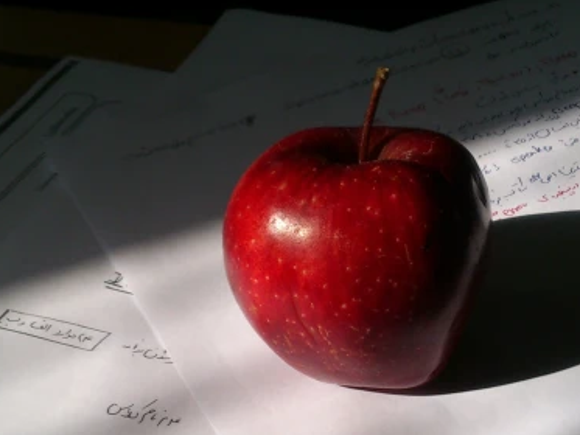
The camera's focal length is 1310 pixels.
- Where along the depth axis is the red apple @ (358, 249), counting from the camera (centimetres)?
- 33.3 cm
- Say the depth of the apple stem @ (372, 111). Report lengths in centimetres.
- 35.6 cm
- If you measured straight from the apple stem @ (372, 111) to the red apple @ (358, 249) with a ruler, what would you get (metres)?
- 0.045 m
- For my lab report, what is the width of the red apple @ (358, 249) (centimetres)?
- 6.8 cm
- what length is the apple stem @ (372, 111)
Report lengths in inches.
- 1.1 in
